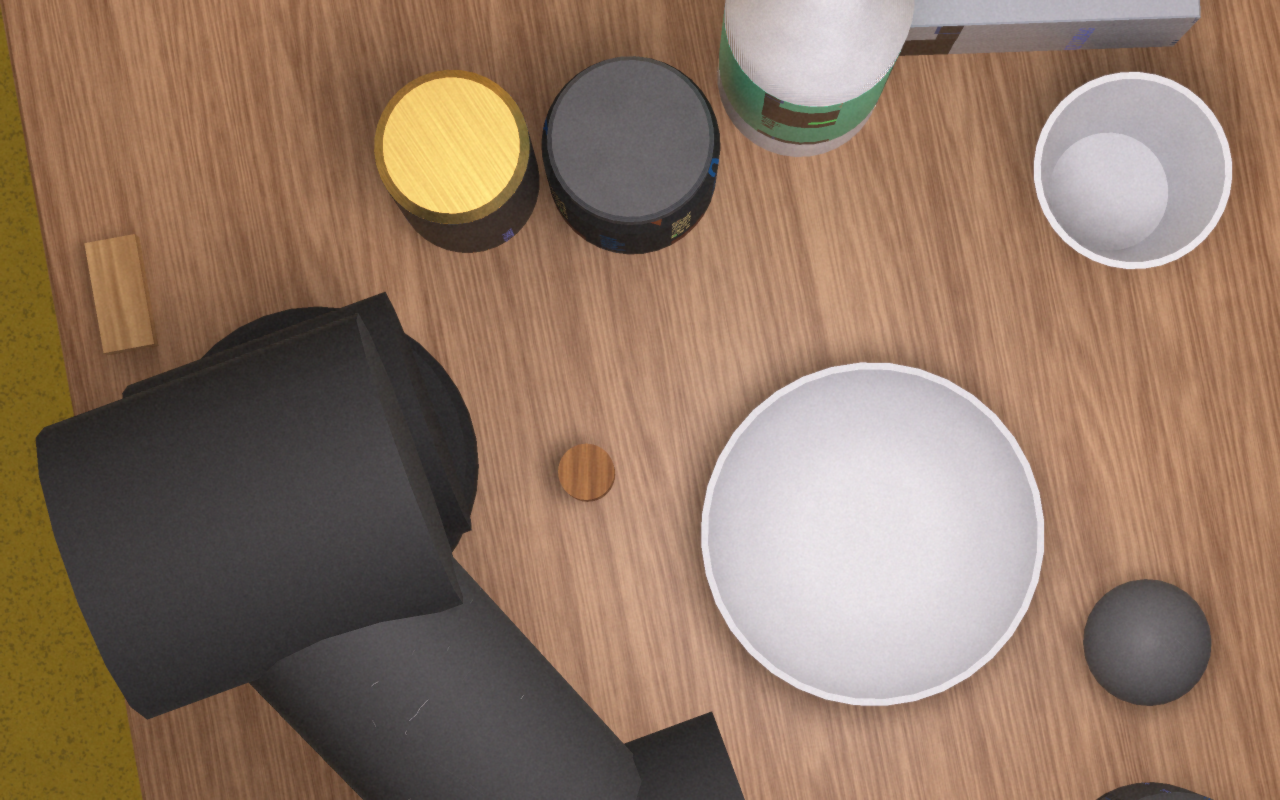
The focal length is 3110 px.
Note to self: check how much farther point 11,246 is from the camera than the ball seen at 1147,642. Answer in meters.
Approximately 0.77 m.
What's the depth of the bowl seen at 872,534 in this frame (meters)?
Approximately 1.42 m.
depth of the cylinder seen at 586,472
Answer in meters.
Approximately 1.40 m.
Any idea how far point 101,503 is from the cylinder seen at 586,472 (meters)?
Approximately 0.39 m.
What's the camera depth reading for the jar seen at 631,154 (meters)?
Approximately 1.33 m.
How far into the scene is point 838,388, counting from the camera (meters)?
Approximately 1.40 m.
